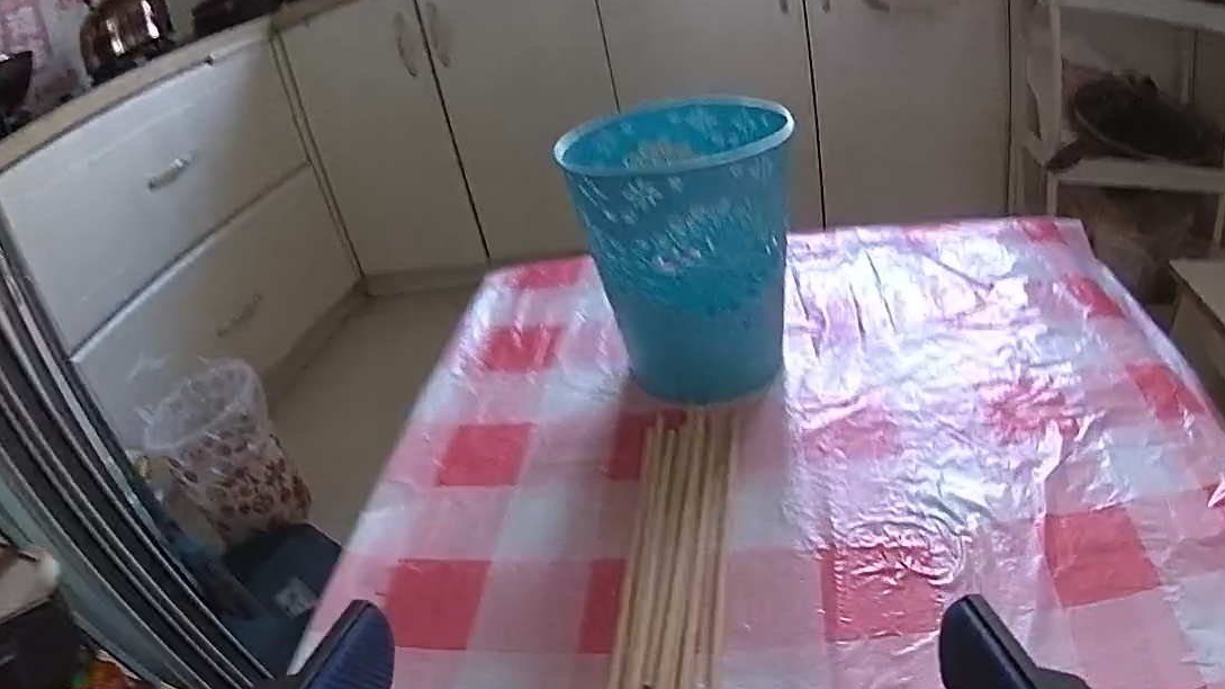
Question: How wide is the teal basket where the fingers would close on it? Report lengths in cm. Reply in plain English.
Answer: I'd put it at 10.0 cm.

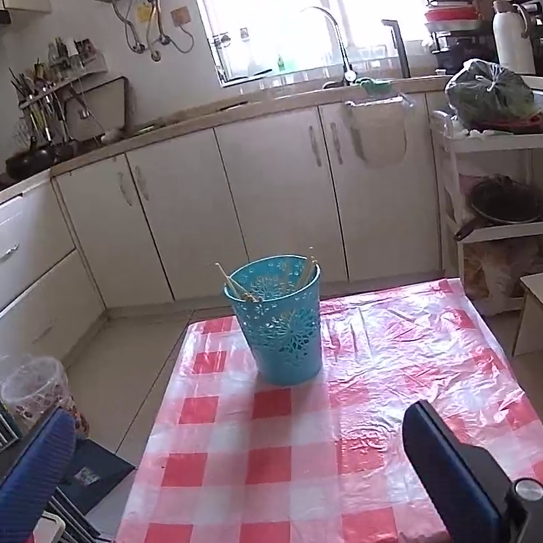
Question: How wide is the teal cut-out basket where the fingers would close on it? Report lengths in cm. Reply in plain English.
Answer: I'd put it at 11.1 cm.

